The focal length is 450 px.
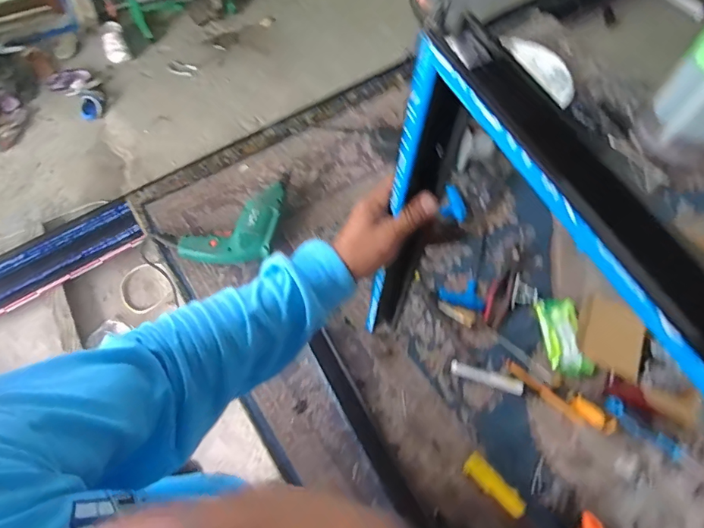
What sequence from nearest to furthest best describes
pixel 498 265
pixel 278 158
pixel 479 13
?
pixel 498 265, pixel 278 158, pixel 479 13

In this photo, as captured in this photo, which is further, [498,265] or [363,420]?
[498,265]

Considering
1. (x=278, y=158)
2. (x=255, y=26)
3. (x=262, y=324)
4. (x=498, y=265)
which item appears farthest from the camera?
(x=255, y=26)

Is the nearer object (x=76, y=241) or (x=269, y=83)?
(x=76, y=241)

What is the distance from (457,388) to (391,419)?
0.13 meters

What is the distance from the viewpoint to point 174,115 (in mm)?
2006

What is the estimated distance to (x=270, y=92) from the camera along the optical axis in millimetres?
2054

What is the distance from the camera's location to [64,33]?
6.933 ft

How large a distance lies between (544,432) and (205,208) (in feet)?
2.38

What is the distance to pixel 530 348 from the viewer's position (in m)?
0.82

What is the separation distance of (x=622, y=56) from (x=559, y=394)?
87.85 inches

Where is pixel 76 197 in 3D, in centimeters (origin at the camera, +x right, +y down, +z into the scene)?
(-112.2, -27.0, 175.2)

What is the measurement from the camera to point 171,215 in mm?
905

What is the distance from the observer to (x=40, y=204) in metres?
1.71

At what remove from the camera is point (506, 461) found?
728mm

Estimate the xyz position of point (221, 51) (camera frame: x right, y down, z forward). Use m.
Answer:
(-0.699, -1.135, 2.375)

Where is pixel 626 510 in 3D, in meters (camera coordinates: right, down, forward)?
(0.398, 0.361, 0.702)

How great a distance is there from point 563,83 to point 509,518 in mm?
980

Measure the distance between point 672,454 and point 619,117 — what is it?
75.2cm

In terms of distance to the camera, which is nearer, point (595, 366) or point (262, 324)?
point (262, 324)

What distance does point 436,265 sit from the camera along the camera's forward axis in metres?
0.89

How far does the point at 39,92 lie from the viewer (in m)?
1.96

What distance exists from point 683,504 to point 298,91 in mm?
1911
